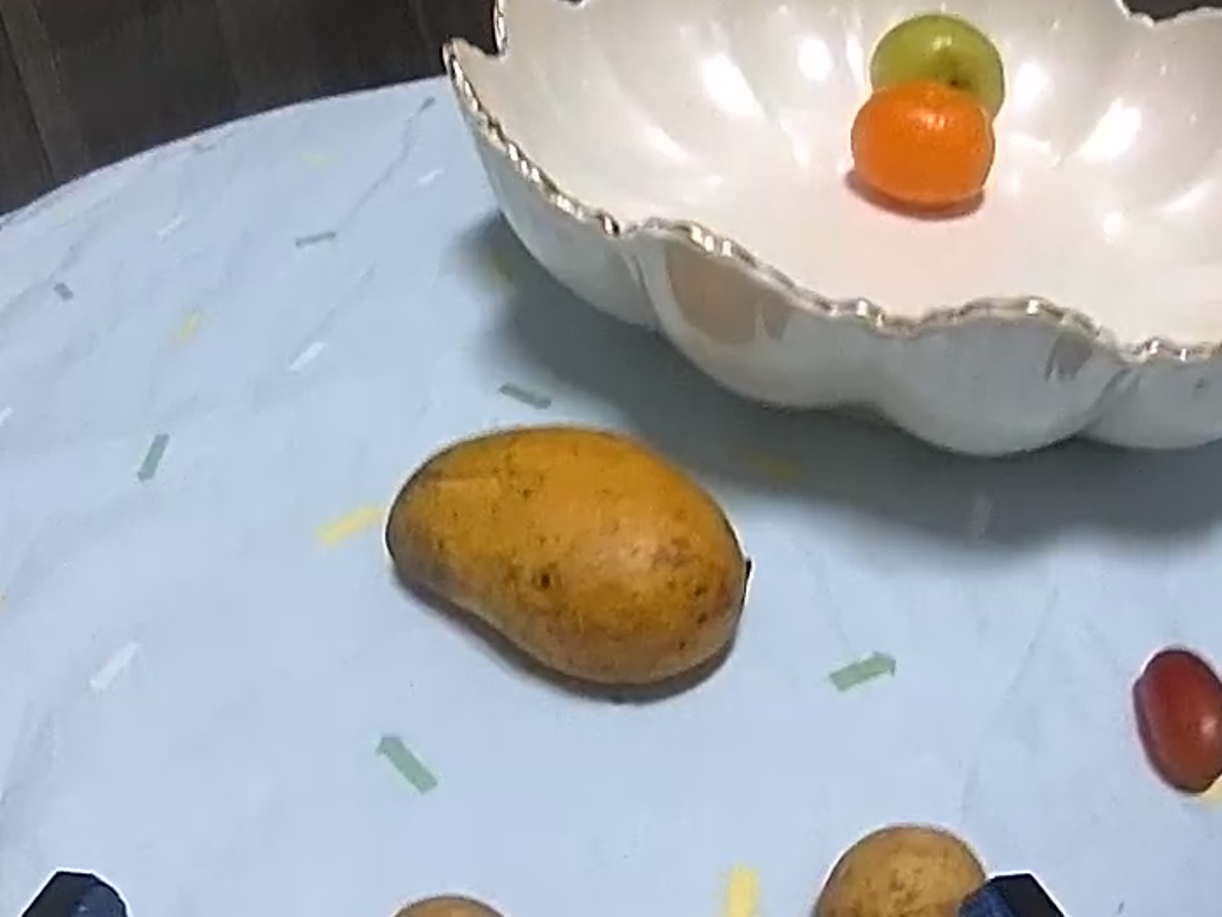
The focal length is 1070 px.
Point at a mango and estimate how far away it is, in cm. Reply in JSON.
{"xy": [567, 553], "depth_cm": 18.8}
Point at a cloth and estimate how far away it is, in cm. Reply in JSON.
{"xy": [135, 518], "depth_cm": 24.7}
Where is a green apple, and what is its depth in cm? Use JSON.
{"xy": [936, 56], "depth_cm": 30.8}
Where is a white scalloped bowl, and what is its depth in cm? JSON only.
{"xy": [902, 351], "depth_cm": 18.3}
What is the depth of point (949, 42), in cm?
30.7
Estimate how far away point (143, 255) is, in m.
0.343
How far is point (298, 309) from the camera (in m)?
0.307
